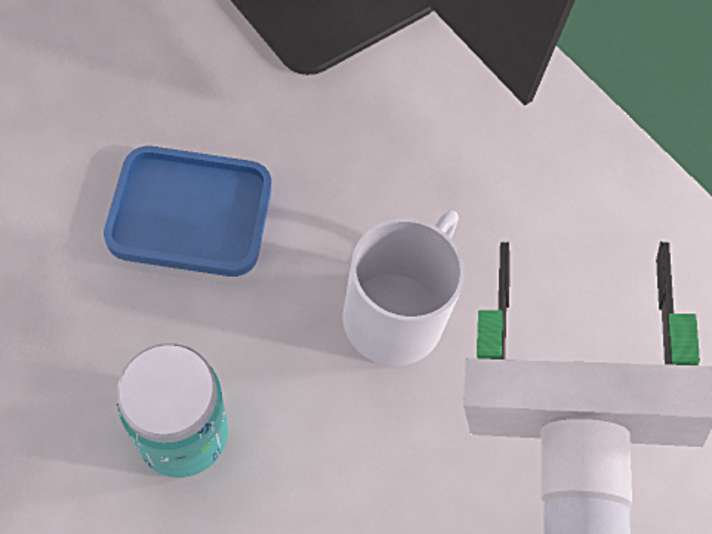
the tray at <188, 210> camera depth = 73 centimetres
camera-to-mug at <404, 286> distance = 71 centimetres
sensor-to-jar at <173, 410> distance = 55 centimetres
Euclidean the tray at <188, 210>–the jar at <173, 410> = 22 centimetres
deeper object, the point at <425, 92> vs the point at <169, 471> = the point at <425, 92>
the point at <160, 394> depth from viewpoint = 55 centimetres
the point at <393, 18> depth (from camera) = 82 centimetres
